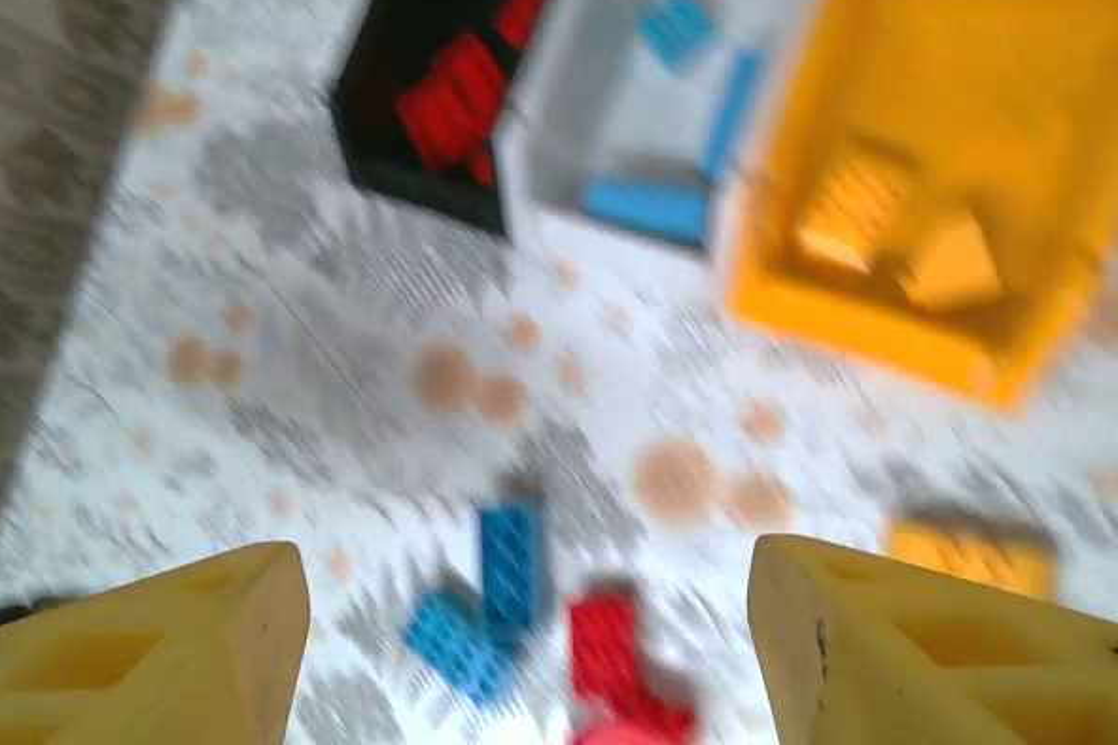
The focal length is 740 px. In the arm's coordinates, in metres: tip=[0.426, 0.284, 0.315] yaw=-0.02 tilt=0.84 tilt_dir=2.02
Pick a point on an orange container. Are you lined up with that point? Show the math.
Orange container: at (960, 55)
Going straight down, the gripper lands at: (801, 524)
Offset right in the picture ≈ 0.099 m
Offset up in the picture ≈ 0.211 m
Picture right, in the arm's axes = (cos(yaw), sin(yaw)) = (cos(-0.02), sin(-0.02)) = (1.000, -0.020)
Picture up, in the arm's axes = (-sin(yaw), cos(yaw)) = (0.020, 1.000)
Move = offset right * picture right + offset up * picture up = 0.099 * (1.000, -0.020) + 0.211 * (0.020, 1.000) = (0.103, 0.209) m
Target = tip + move = (0.426, 0.284) + (0.103, 0.209) = (0.529, 0.493) m
Length of the move = sqrt(0.103^2 + 0.209^2) = 0.233 m
Lined up (within 0.02 m)? 0.233 >= 0.02, so no
